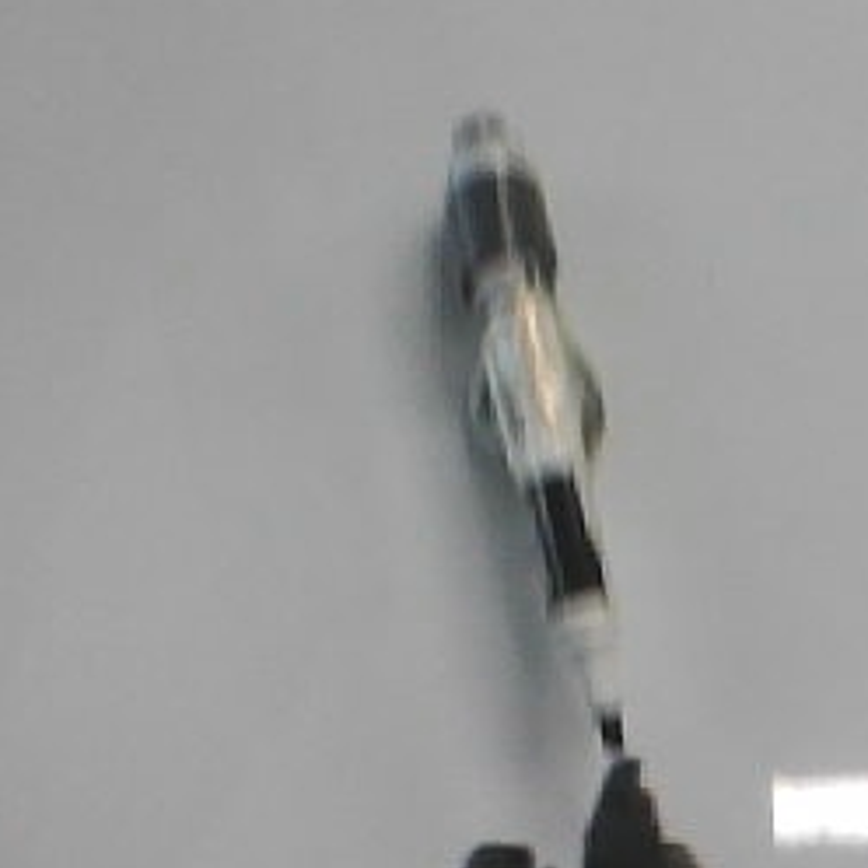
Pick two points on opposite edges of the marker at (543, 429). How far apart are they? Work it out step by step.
Real size ≈ 13.6 cm
Endpoints: (458, 126), (622, 709)
Apparent size = sqrt((622 - 458)^2 + (709 - 126)^2) = 606 px
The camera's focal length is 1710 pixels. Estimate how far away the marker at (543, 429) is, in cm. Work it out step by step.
Depth = focal length * real size / apparent size = 1710 * 13.6 / 606 = 38.4 cm
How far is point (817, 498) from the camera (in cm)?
38.7
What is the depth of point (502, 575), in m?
0.388
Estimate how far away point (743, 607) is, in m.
0.383
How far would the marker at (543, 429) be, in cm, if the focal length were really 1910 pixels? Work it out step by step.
Depth = focal length * real size / apparent size = 1910 * 13.6 / 606 = 42.9 cm
